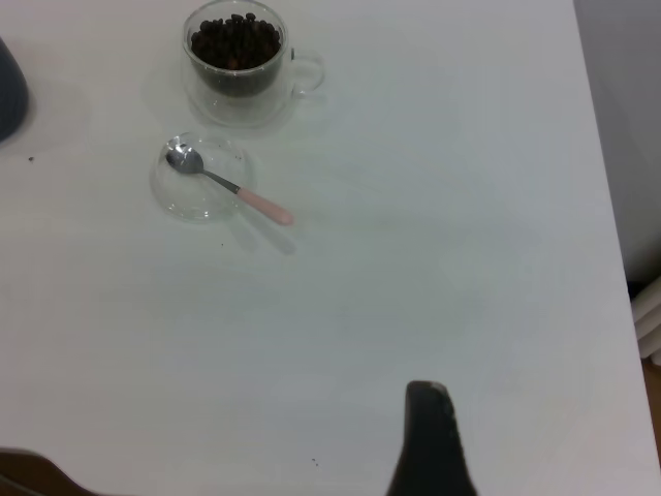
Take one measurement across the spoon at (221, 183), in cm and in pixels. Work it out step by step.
Real size ~ 12.3 cm
Endpoints: (170, 150), (284, 224)
Size in pixels = sqrt((284 - 170)**2 + (224 - 150)**2) = 136 px
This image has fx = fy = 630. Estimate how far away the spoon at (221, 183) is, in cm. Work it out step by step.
Depth = focal length * real size / size in pixels = 630 * 12.3 / 136 = 57.0 cm
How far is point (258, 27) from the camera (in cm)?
55.2
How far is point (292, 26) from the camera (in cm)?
63.8
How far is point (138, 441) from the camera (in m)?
0.44
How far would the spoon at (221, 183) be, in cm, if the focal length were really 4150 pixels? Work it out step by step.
Depth = focal length * real size / size in pixels = 4150 * 12.3 / 136 = 375.3 cm
